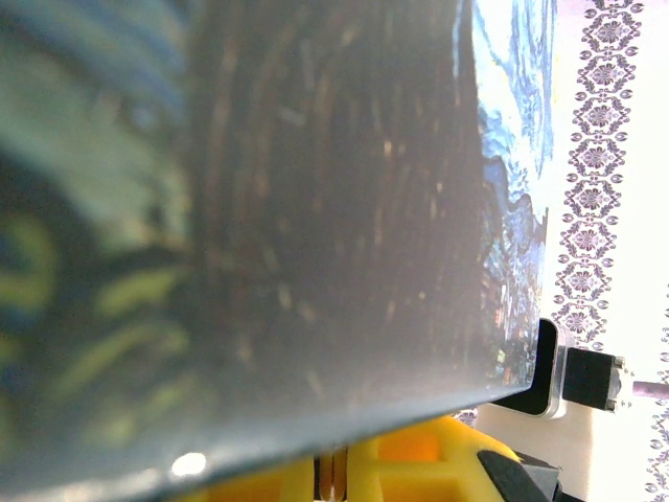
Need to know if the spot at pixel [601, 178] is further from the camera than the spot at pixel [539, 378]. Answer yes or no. yes
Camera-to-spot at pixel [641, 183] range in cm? 56.2 cm
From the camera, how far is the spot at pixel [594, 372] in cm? 17.1 cm
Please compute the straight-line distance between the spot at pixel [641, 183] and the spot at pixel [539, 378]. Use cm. 54.0 cm
